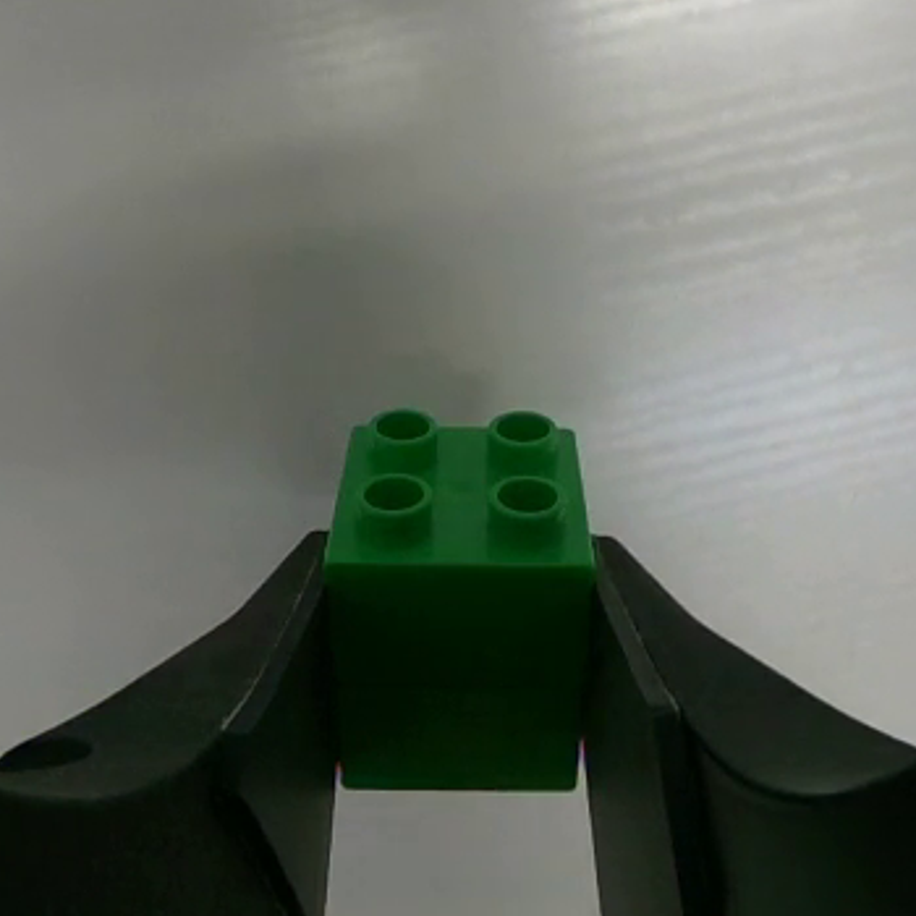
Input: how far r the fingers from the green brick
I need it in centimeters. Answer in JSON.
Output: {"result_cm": 2.9}
